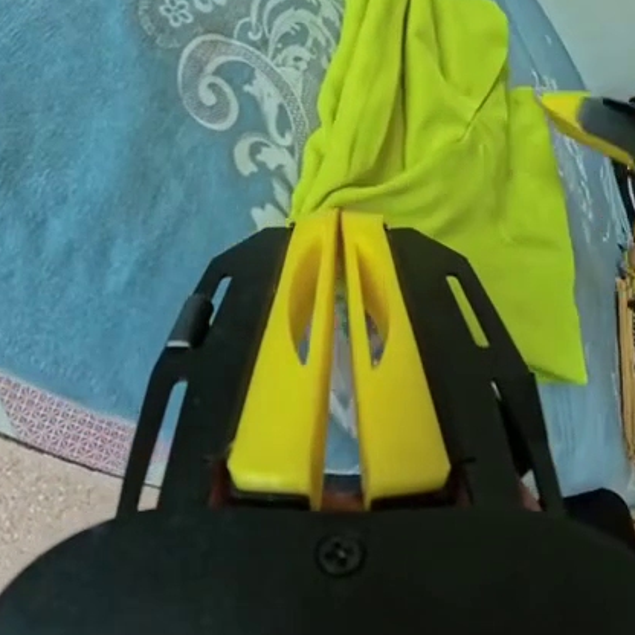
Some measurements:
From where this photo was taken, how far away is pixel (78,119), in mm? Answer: 162 millimeters
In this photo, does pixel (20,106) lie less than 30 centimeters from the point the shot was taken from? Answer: yes
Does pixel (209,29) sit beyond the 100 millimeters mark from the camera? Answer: yes
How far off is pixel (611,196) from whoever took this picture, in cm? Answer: 97.3 centimeters
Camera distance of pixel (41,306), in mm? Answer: 160 millimeters
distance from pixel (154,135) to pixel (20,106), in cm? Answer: 6.6 centimeters
